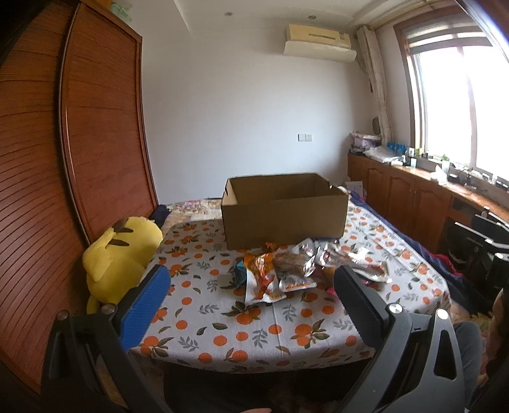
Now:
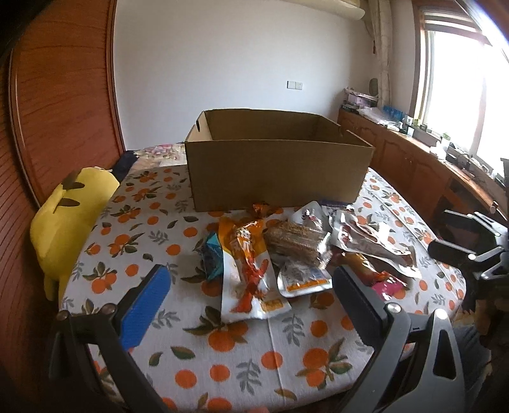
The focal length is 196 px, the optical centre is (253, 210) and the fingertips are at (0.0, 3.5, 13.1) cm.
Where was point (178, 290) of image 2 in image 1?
[218, 293]
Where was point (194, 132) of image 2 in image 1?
[225, 196]
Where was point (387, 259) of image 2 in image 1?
[361, 271]
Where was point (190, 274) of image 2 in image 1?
[226, 285]
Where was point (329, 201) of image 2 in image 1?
[320, 237]
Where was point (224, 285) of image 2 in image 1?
[247, 288]
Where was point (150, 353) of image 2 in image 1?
[198, 328]
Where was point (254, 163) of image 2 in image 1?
[264, 217]
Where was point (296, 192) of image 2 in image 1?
[296, 232]
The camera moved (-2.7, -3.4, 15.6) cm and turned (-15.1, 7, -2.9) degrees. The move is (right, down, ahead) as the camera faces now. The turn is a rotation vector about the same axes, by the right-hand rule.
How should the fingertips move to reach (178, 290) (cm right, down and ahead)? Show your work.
In image 1: (218, 293)
Lens distortion: noticeable, but triangulation still works here
Corrected for the turn = (218, 293) rotated by (15.1, -7, 2.9) degrees = (193, 236)
Disparity in y = 236 − 290 = -54 px
Pixels from centre = 236 − 210 = 26 px
Depth = (focal length × move down − pixels from centre × move ahead) ÷ disparity = (196 × (-3.4) − 26 × 15.6) ÷ (-54) = (-666.4 − 405.6) ÷ (-54) = -1072 ÷ (-54) = 19.9 cm
Right of the camera ≈ -8.6 cm
Down from the camera ≈ 9.1 cm
From the fingertips = (right, down, depth) − fingertips = (-8.6, 9.1, 19.9) − (0.0, 3.5, 13.1) = (-8.6, 5.6, 6.8) cm
Between the fingers? no
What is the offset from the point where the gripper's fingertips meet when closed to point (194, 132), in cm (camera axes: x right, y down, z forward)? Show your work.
In image 1: (225, 196)
Lens distortion: small
Corrected for the turn = (225, 196) rotated by (15.1, -7, 2.9) degrees = (200, 138)
Disparity in x = 200 − 194 = 6 px, too small to triangulate
Estimated depth ≈ 29.1 cm
Right of the camera ≈ -9.6 cm
Down from the camera ≈ -12.8 cm
From the fingertips = (right, down, depth) − fingertips = (-9.6, -12.8, 29.1) − (0.0, 3.5, 13.1) = (-9.6, -16.3, 16.0) cm
Between the fingers? no
